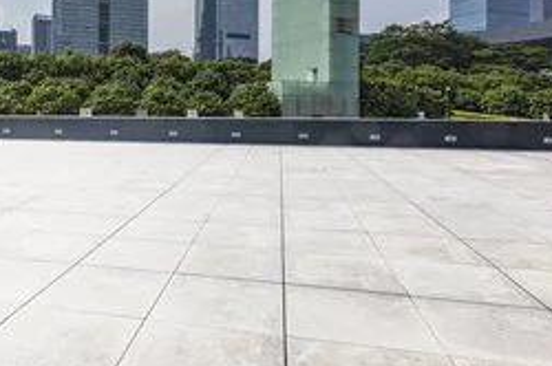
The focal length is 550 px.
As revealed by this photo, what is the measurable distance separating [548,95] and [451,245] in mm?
49552

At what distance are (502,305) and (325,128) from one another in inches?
657

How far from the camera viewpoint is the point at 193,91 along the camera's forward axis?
38774 mm

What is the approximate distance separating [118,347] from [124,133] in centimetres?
1872

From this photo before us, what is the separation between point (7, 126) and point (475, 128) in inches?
718

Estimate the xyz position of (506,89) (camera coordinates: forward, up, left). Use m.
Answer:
(54.10, 8.82, -19.61)

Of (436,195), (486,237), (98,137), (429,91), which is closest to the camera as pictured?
(486,237)

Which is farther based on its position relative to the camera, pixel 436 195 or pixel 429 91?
pixel 429 91

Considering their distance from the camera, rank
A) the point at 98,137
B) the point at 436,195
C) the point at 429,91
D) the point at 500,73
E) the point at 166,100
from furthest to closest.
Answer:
the point at 500,73
the point at 429,91
the point at 166,100
the point at 98,137
the point at 436,195

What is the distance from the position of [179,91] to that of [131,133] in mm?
16298

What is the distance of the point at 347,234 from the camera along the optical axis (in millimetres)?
7570

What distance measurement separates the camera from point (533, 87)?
59.8 meters

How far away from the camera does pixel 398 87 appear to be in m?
48.1

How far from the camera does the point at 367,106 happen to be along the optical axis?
1652 inches

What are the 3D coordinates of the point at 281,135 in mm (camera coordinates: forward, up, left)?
(21796, 1925, -33)

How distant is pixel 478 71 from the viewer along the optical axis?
2900 inches

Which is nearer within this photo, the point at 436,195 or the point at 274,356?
the point at 274,356

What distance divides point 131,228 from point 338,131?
15.4 metres

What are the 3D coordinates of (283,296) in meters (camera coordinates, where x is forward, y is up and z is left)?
(5.09, -0.96, 0.00)

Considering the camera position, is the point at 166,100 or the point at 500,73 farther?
the point at 500,73

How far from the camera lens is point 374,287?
18.2 ft

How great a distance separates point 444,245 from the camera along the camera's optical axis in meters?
7.29

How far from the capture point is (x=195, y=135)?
2133 centimetres
